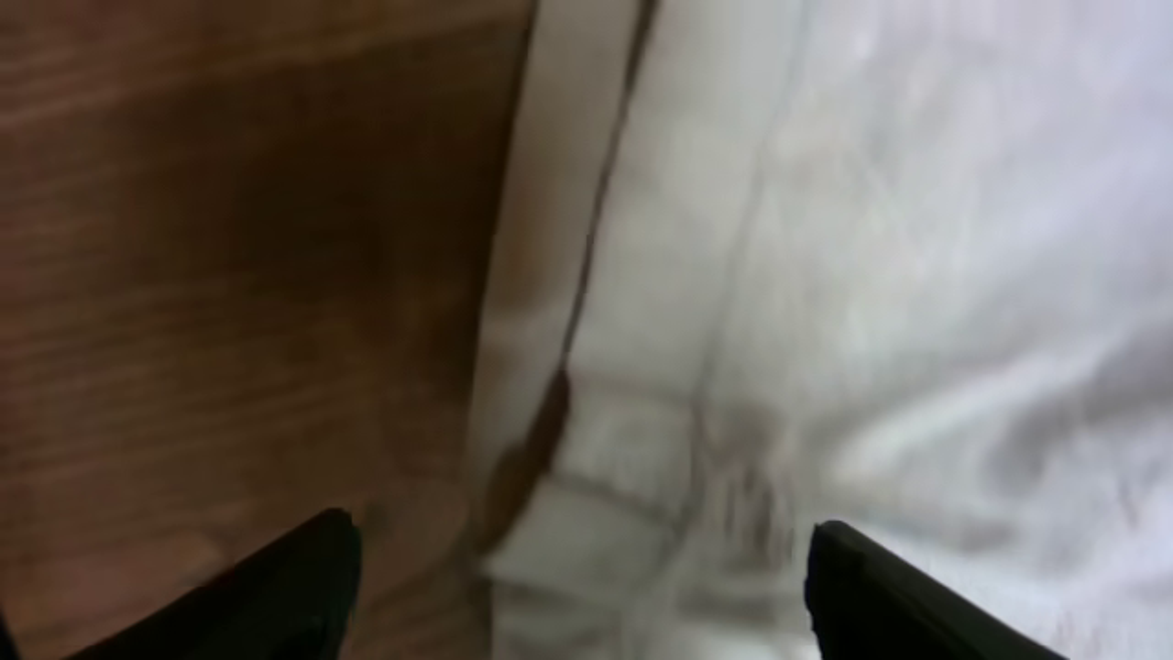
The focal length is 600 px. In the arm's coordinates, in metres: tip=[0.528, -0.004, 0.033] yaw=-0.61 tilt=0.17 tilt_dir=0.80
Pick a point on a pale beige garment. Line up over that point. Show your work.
Pale beige garment: at (869, 356)
Where the gripper would land: (580, 431)
Gap right in the image ≈ 0.063 m
Gap up in the image ≈ 0.018 m
Image right, in the arm's axes = (cos(yaw), sin(yaw)) = (cos(-0.61), sin(-0.61)) = (0.820, -0.573)
Image up, in the arm's axes = (-sin(yaw), cos(yaw)) = (0.573, 0.820)
Move = gap right × image right + gap up × image up = 0.063 × (0.820, -0.573) + 0.018 × (0.573, 0.820) = (0.062, -0.021) m
Target = tip + move = (0.528, -0.004) + (0.062, -0.021) = (0.590, -0.025) m
Length of the move = √(0.062² + (-0.021)²) = 0.065 m
Already lined up (within 0.02 m)? 0.065 ≥ 0.02, so no
